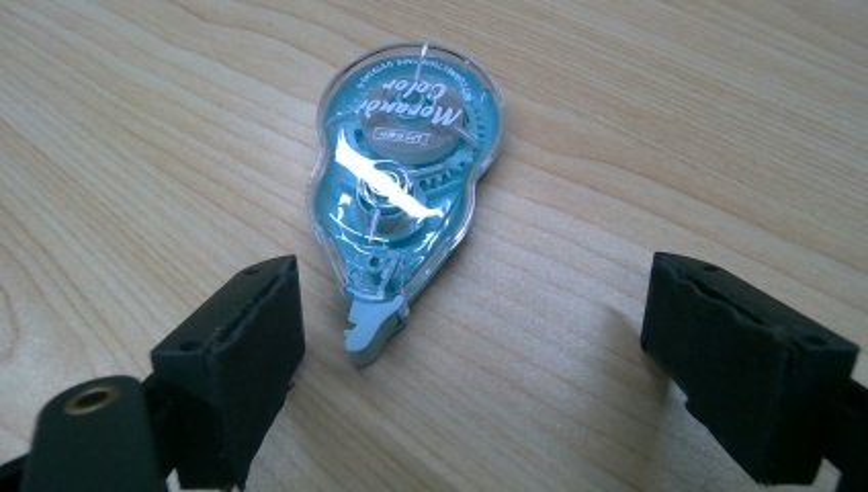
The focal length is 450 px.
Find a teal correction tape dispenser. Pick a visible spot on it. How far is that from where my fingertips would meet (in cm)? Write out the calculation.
Where the fingertips would meet: at (468, 271), depth ≈ 11.2 cm
Teal correction tape dispenser: at (410, 121), depth ≈ 11.6 cm
Forward = object depth − fingertip depth = 11.6 − 11.2 = 0.4 cm
Right of the fingertips ≈ -1.5 cm
Down from the fingertips ≈ -3.9 cm
Straight-line distance = √(forward² + right² + down²) = √(0.4² + (-1.5)² + (-3.9)²) = 4.2 cm
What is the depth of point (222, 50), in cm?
15.5
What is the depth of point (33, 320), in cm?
10.6
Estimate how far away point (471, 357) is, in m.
0.102
